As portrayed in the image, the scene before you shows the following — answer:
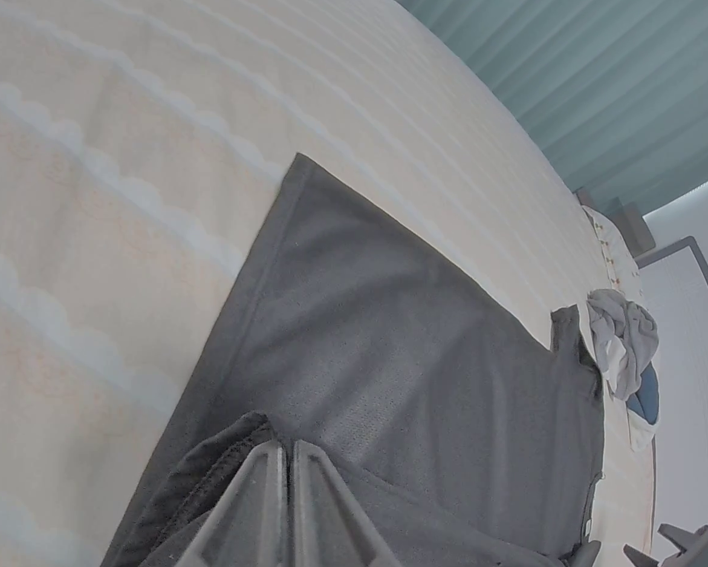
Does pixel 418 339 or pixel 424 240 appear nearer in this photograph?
pixel 418 339

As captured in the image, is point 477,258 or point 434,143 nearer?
point 477,258

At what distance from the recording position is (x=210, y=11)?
238 millimetres

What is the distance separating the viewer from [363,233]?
0.219 metres

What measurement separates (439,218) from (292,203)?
0.180 metres

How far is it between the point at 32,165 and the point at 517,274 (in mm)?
481

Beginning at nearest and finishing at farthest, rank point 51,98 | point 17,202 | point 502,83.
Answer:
point 17,202 → point 51,98 → point 502,83

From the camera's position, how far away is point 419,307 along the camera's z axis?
0.230 metres

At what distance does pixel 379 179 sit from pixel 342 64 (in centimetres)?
18.9

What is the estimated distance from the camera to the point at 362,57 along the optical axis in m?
0.391

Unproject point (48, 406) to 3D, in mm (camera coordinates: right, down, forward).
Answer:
(-115, 49, 79)

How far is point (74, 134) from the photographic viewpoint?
0.387ft

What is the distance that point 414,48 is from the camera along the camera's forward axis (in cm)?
62.1

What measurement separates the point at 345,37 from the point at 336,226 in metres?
0.374

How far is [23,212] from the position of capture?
0.092 meters

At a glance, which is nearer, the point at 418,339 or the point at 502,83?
the point at 418,339

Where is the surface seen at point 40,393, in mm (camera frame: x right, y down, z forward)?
(-118, 44, 79)

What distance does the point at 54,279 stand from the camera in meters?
0.096

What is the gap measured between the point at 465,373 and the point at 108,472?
0.782 feet

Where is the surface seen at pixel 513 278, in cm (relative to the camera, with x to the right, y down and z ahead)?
(20.0, -0.6, 38.5)

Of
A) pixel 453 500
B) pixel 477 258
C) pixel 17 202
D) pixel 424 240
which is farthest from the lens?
pixel 477 258

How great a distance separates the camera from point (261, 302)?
0.156 m

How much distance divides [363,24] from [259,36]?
13.01 inches
